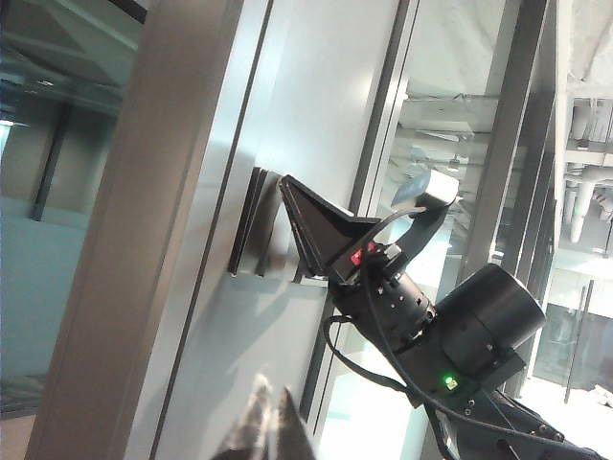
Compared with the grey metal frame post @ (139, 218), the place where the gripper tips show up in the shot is lower.
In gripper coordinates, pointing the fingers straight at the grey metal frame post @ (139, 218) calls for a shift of 9.8cm left and 4.1cm down.
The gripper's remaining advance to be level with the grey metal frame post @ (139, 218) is 16.7cm.
